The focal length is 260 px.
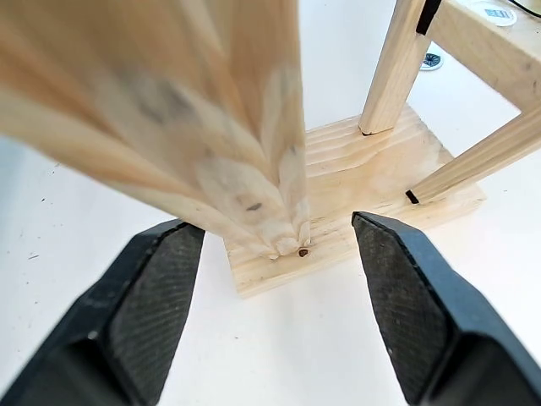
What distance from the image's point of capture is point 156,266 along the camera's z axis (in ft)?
0.212

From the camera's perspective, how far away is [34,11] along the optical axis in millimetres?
34

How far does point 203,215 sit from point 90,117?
3.9 cm

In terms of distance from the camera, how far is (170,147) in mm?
57

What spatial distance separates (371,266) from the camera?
0.287 feet

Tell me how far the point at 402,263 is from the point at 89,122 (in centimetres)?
7.5

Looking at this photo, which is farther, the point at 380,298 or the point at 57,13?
the point at 380,298

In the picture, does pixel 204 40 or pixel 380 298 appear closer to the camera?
pixel 204 40

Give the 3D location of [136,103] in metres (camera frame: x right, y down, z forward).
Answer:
(-0.026, -0.020, 0.047)

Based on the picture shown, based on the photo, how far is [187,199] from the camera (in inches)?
2.69

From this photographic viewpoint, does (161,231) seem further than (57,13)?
Yes

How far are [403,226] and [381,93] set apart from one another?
184 millimetres

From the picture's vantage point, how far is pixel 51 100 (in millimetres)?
41

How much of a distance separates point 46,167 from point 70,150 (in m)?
0.348

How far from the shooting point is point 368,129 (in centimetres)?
25.3

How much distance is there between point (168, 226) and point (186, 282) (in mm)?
19

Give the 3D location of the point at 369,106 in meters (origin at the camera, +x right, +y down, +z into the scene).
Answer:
(0.086, -0.095, 0.237)

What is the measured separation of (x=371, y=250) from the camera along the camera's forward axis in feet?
0.283

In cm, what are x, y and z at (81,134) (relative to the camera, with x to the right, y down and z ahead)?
(-3.6, -1.4, 4.7)

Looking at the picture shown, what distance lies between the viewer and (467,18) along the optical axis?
14.8 cm

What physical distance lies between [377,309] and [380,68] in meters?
0.204
